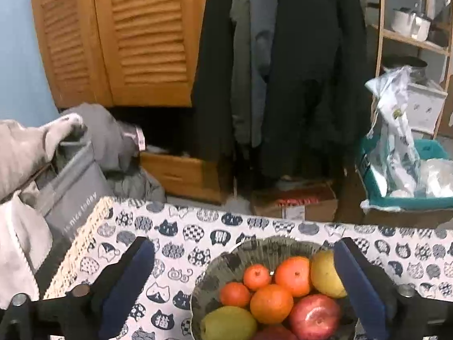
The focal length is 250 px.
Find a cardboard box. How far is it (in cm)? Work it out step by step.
Position in the image: (328, 200)
Endpoints: (251, 202), (337, 202)
Apparent span = 337 - 251 = 86 px
Real span ≈ 30.6 cm
Distance from the camera = focal length · real span / apparent span = 250 · 30.6 / 86 = 89.0 cm
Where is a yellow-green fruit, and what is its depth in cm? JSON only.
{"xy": [227, 328], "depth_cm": 27.6}
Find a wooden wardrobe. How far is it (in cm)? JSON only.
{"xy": [95, 45], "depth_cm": 64.1}
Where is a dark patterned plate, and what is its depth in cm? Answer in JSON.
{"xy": [269, 252], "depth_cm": 42.1}
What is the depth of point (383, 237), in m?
0.407
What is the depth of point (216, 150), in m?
0.688
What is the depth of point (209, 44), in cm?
54.8
